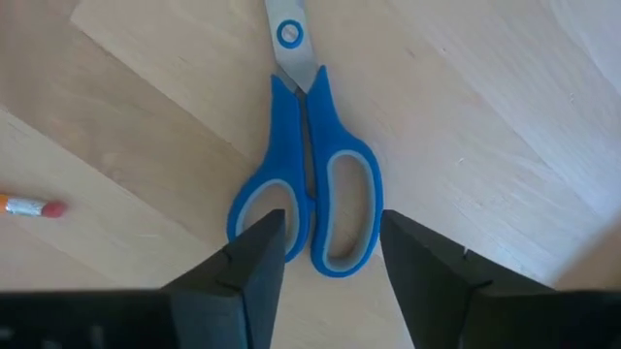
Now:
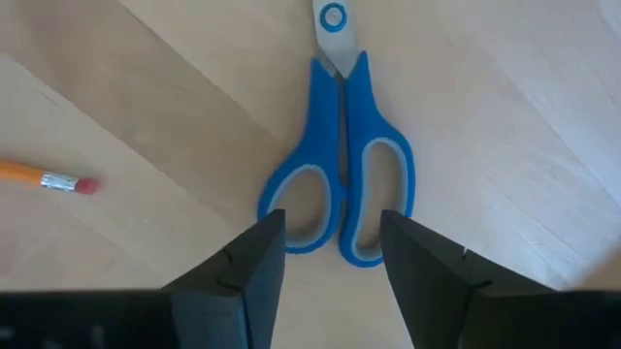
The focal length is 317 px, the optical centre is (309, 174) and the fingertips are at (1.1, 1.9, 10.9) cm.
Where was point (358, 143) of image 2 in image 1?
[323, 157]
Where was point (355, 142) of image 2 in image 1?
[320, 155]
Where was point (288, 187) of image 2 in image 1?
[256, 201]
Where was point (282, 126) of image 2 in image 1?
[247, 142]
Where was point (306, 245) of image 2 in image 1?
[284, 254]
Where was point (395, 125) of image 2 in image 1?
[359, 137]
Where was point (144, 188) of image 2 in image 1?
[112, 209]
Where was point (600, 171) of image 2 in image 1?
[565, 171]
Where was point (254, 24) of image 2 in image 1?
[213, 43]
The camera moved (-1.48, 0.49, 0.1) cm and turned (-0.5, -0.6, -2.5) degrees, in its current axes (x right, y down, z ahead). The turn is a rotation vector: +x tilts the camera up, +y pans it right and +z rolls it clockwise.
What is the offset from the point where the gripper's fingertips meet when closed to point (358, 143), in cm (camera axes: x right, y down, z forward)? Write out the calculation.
Match in image 1: (323, 157)
Lens distortion: small
With the camera's turn undone = (323, 157) rotated by (0.5, 0.6, 2.5) degrees = (327, 155)
Disparity in x = 327 - 358 = -31 px
Pixels from centre = 327 - 309 = 18 px
Depth = (focal length × move right - pixels from centre × move ahead) / disparity = (317 × (-1.48) - 18 × 0.1) / (-31) = (-469.16 - 1.8) / (-31) = -470.96 / (-31) = 15.2 cm
Right of the camera = (x - centre x) × depth / focal length = (358 - 309) × 15.2 / 317 = 2.3 cm
Down from the camera = (y - centre y) × depth / focal length = (143 - 174) × 15.2 / 317 = -1.5 cm
From the fingertips = (right, down, depth) - fingertips = (2.3, -1.5, 15.2) - (1.1, 1.9, 10.9) = (1.2, -3.4, 4.3) cm
Between the fingers? no
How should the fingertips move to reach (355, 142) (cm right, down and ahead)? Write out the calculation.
Match in image 1: (320, 155)
Lens distortion: small
With the camera's turn undone = (320, 155) rotated by (0.5, 0.6, 2.5) degrees = (324, 153)
Disparity in x = 324 - 355 = -31 px
Pixels from centre = 324 - 309 = 15 px
Depth = (focal length × move right - pixels from centre × move ahead) / disparity = (317 × (-1.48) - 15 × 0.1) / (-31) = (-469.16 - 1.5) / (-31) = -470.66 / (-31) = 15.2 cm
Right of the camera = (x - centre x) × depth / focal length = (355 - 309) × 15.2 / 317 = 2.2 cm
Down from the camera = (y - centre y) × depth / focal length = (142 - 174) × 15.2 / 317 = -1.5 cm
From the fingertips = (right, down, depth) - fingertips = (2.2, -1.5, 15.2) - (1.1, 1.9, 10.9) = (1.1, -3.4, 4.3) cm
Between the fingers? no
